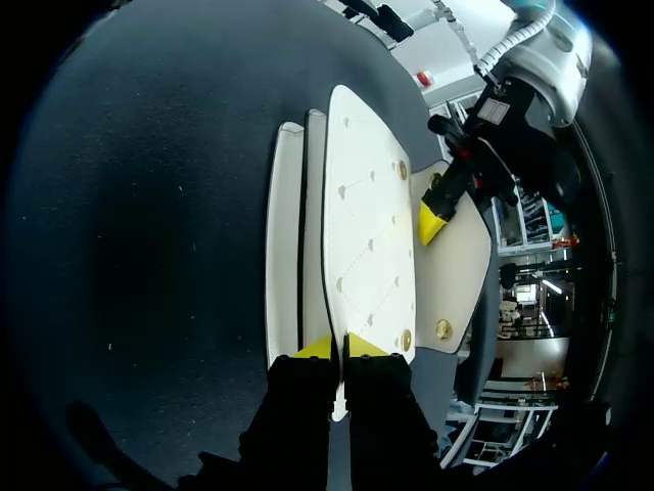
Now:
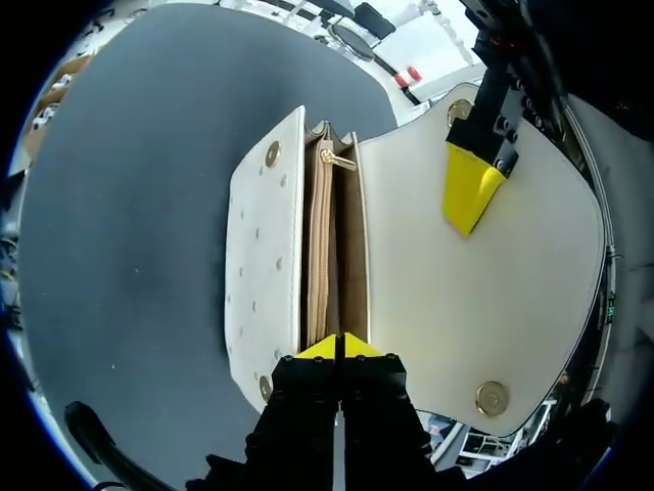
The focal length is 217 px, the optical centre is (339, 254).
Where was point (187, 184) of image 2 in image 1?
[264, 106]
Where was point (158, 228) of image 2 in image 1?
[224, 142]
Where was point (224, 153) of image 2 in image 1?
[303, 92]
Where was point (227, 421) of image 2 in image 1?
hidden
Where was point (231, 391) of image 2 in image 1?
hidden
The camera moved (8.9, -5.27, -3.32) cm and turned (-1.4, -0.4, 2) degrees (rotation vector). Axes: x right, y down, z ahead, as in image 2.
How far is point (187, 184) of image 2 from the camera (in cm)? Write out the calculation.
Match in image 1: (264, 106)
Lens distortion: too large to triangulate
Depth ~ 17.2 cm
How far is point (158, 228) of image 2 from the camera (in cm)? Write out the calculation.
Match in image 1: (224, 142)
Lens distortion: too large to triangulate
Depth ~ 15.0 cm
